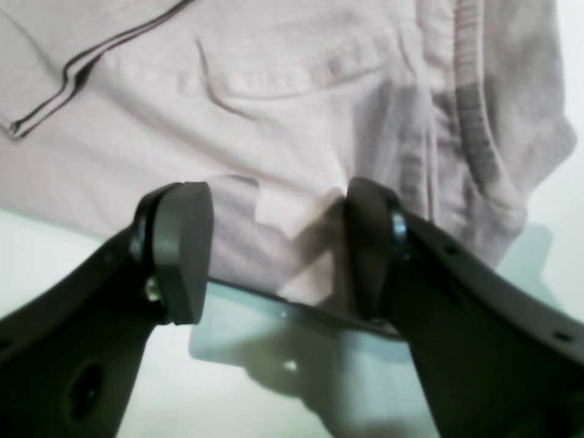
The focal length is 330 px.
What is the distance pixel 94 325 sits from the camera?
0.07m

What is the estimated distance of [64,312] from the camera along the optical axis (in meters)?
0.06

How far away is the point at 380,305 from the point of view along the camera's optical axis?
0.303 feet

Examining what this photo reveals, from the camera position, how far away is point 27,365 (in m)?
0.05

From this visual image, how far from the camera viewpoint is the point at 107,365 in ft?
0.23

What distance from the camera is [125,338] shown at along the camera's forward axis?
0.250 ft

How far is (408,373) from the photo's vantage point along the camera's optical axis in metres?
0.15

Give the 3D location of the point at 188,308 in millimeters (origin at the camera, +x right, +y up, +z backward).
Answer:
(-27, -24, -86)

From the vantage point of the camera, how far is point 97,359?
0.07 metres

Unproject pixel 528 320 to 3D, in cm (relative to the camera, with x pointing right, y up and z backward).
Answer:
(3.9, -1.7, -5.7)

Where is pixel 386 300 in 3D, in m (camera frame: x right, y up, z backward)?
(0.025, -0.022, -0.092)

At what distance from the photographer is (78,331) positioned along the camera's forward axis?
6.1cm
